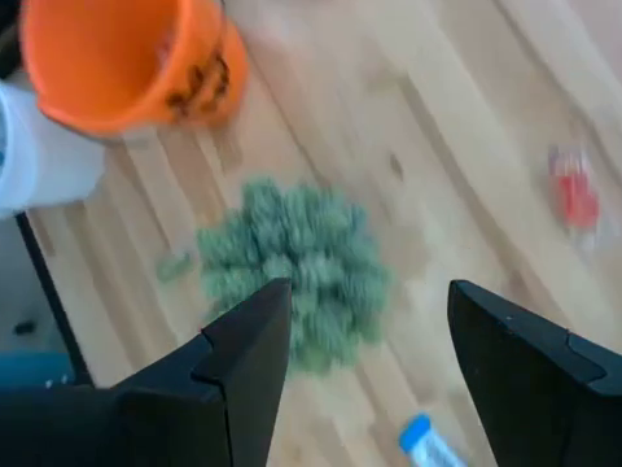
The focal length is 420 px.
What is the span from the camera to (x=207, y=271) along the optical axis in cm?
29.7

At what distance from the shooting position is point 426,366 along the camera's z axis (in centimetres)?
36.9

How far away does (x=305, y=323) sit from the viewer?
27.8 cm

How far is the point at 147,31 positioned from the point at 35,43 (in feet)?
0.339

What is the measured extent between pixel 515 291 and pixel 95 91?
41.0 centimetres

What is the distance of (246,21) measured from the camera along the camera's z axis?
1.414 feet

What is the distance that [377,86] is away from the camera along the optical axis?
1.244 ft

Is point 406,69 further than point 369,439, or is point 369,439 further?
point 369,439

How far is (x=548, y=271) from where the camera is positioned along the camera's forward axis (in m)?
0.327

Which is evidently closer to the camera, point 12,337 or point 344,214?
point 344,214

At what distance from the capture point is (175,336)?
480 millimetres

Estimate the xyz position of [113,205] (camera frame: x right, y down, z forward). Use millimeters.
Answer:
(-231, -33, 511)

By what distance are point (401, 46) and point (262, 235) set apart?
0.217 m

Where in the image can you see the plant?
(294,275)

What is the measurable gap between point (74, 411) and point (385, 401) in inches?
15.25

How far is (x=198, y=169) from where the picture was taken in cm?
46.0

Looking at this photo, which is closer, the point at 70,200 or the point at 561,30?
the point at 561,30

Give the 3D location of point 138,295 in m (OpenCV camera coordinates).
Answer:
(-0.198, 0.071, 0.499)
